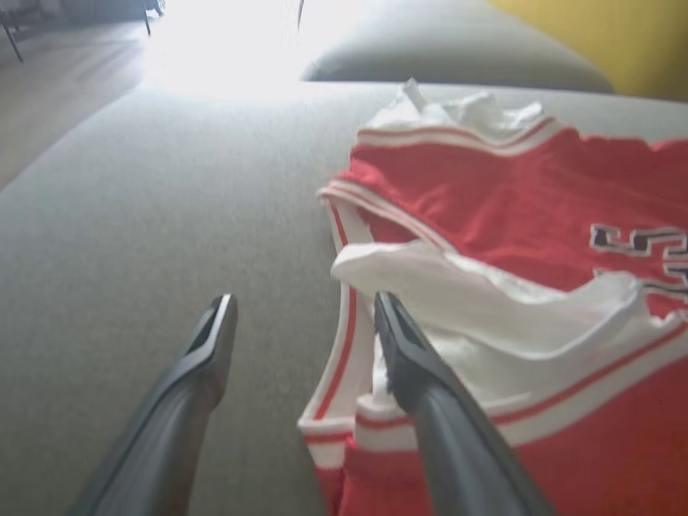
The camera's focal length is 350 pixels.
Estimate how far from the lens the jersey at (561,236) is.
It's 21.7 cm away.
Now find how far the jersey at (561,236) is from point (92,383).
Somewhere around 25.7 cm.
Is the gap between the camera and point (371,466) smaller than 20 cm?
Yes
